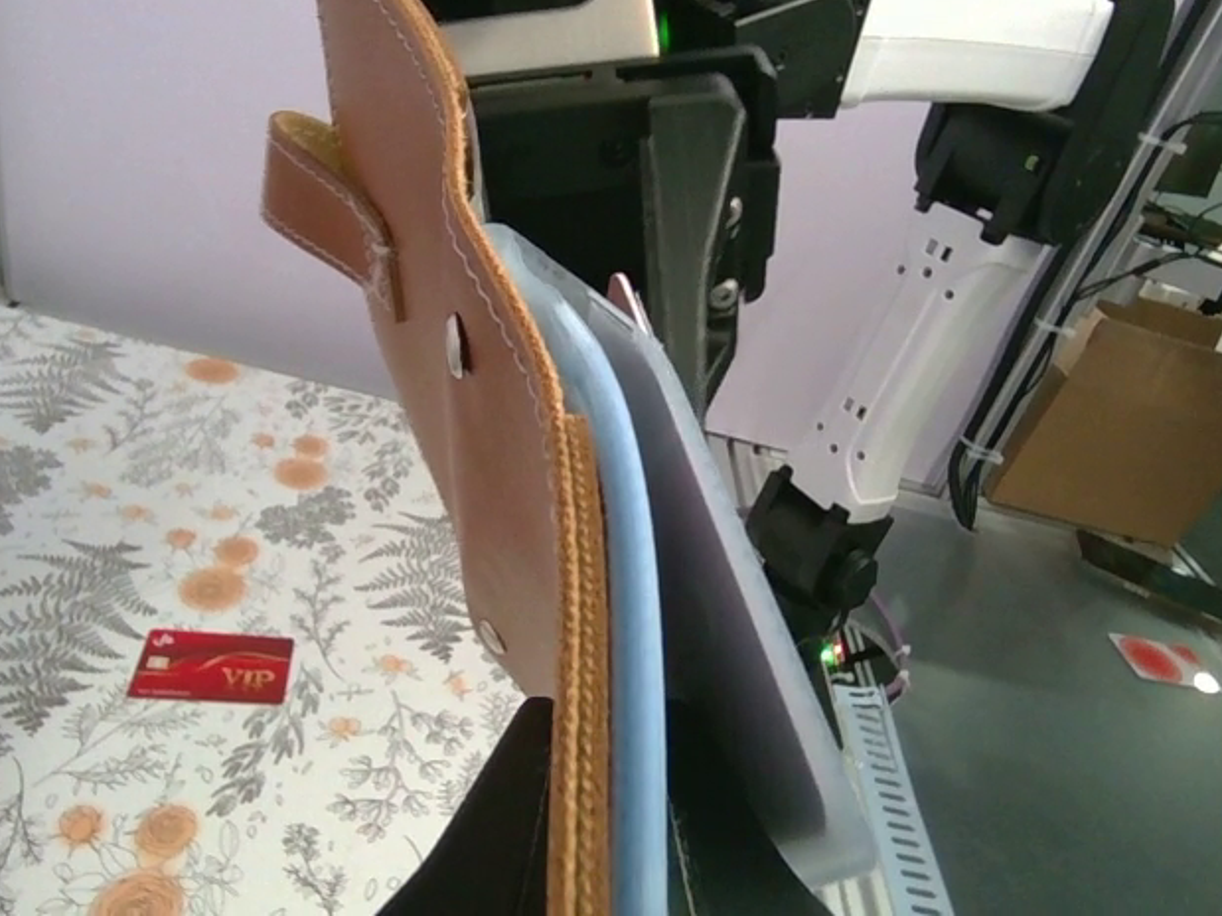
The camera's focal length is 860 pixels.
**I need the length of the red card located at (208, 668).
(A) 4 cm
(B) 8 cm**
B

